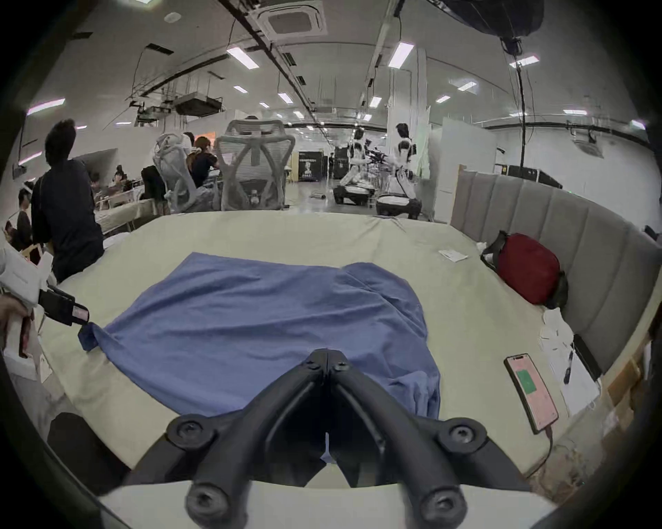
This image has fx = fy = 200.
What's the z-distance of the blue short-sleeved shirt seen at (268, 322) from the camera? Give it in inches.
12.1 inches

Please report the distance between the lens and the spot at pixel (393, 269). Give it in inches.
20.2 inches

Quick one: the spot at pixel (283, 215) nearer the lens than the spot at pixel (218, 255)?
no

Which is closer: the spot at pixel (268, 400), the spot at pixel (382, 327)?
the spot at pixel (268, 400)

